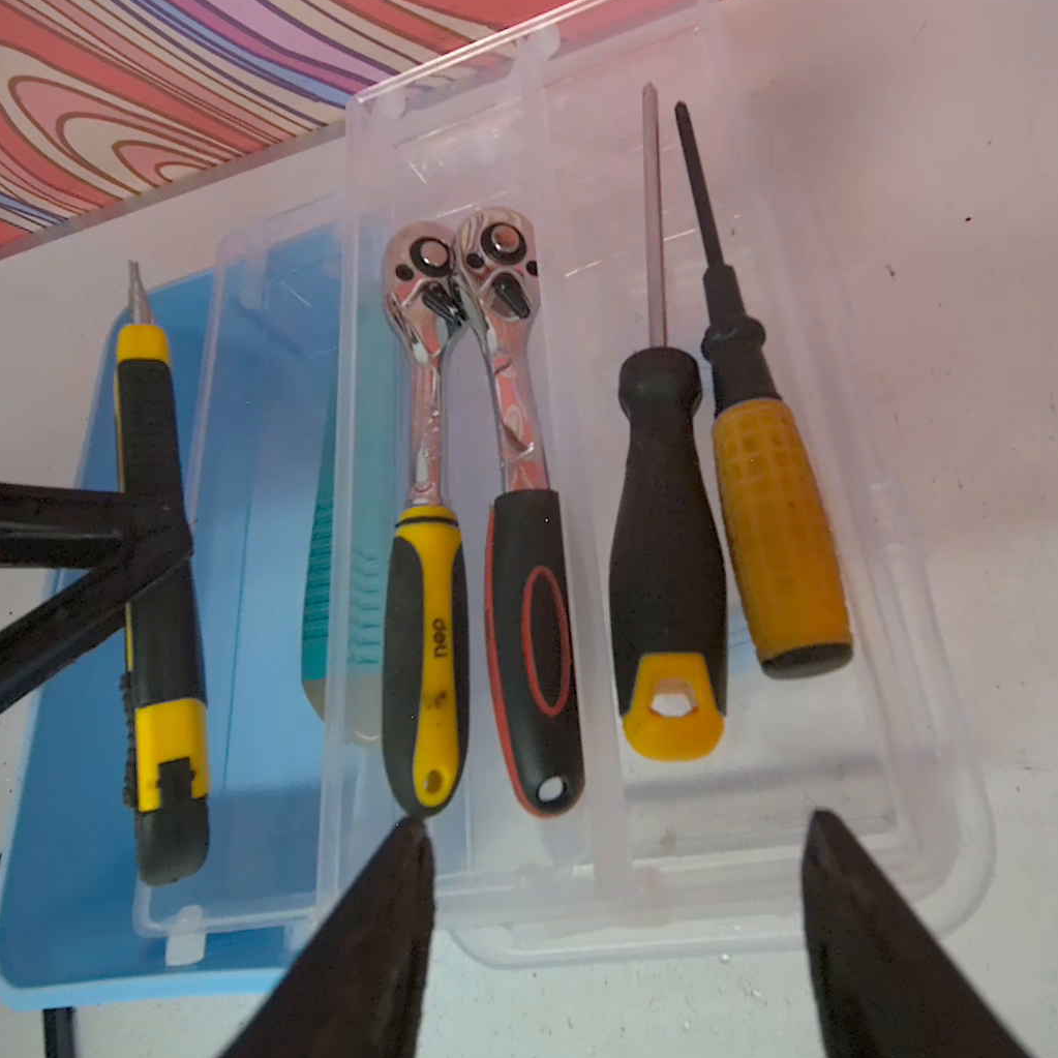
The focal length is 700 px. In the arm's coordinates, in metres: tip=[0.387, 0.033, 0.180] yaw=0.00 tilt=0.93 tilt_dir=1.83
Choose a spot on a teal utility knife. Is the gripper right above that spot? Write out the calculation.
Teal utility knife: pixel (338, 588)
Going straight down, the gripper lands at: (757, 813)
Offset right in the image ≈ -0.082 m
Offset up in the image ≈ 0.051 m
Image right, in the arm's axes = (cos(yaw), sin(yaw)) = (cos(0.00), sin(0.00)) = (1.000, 0.000)
Image up, in the arm's axes = (-sin(yaw), cos(yaw)) = (0.000, 1.000)
Move = offset right * image right + offset up * image up = -0.082 * (1.000, 0.000) + 0.051 * (0.000, 1.000) = (-0.082, 0.051) m
New position = tip + move = (0.387, 0.033) + (-0.082, 0.051) = (0.305, 0.084) m
Distance to move = sqrt((-0.082)^2 + 0.051^2) = 0.097 m
Lined up (within 0.02 m)? 0.097 >= 0.02, so no
